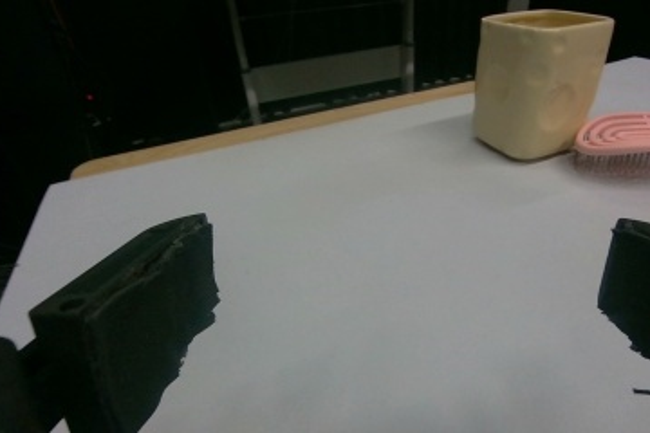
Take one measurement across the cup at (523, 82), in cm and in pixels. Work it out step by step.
Real size ≈ 9.9 cm
Endpoints: (477, 77), (597, 91)
Size in pixels = √((597 - 477)² + (91 - 77)²) = 121 px
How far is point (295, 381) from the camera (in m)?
0.18
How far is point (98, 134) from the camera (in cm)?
141.5
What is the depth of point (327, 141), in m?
0.41
